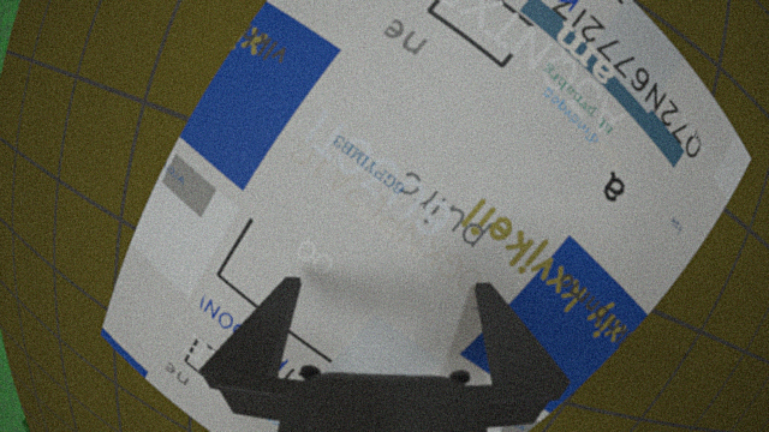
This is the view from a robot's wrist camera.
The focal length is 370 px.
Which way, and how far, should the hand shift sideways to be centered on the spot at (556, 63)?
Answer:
Best guess: 6.1 cm to the right.
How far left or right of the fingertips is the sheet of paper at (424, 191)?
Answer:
It's 1.3 cm to the right.
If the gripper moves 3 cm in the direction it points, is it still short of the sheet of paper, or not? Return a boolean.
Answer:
False
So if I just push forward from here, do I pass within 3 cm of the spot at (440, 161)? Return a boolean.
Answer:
False
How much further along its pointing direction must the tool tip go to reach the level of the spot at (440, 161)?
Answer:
Around 2.0 cm to go.
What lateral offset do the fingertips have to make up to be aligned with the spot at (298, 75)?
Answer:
Something like 3.4 cm to the left.
